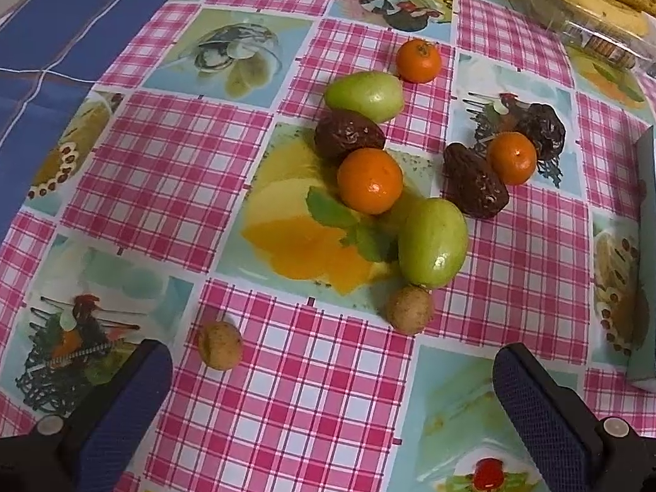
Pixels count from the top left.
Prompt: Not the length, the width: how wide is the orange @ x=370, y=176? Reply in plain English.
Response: It measures about 37 mm.

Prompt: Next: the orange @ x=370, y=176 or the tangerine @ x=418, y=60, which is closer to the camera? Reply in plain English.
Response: the orange

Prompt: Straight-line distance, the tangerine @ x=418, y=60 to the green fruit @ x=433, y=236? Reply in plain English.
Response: They're about 147 mm apart.

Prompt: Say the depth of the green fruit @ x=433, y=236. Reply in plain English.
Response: Estimated at 194 mm.

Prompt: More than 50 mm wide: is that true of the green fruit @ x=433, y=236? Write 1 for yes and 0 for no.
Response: 0

